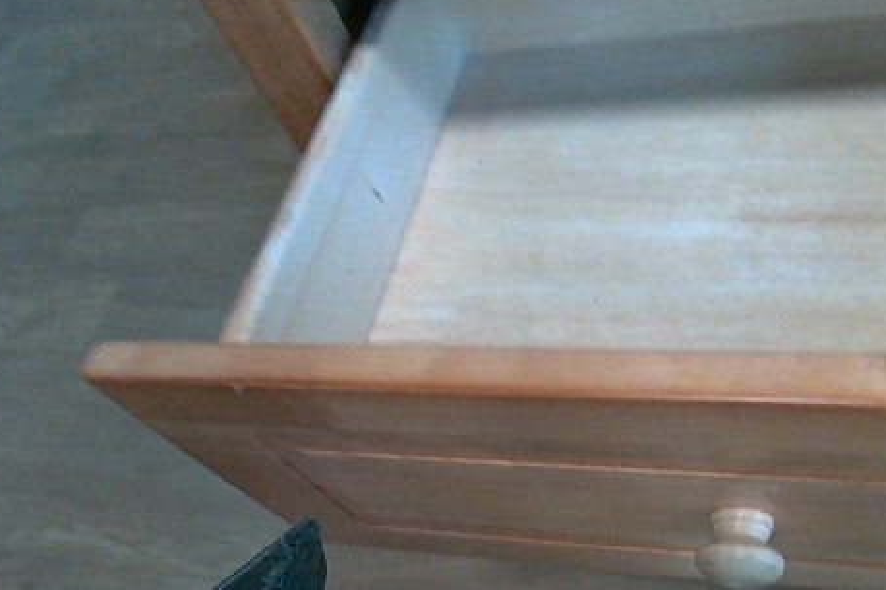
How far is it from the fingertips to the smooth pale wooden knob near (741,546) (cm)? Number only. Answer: 12.6
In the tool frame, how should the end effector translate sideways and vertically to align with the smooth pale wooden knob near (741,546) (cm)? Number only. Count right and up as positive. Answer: [4.3, -8.2]
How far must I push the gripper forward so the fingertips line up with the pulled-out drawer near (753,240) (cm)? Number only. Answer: 23.5
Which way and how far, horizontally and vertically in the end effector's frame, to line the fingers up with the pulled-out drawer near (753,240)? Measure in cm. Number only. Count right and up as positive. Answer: [7.3, -4.8]
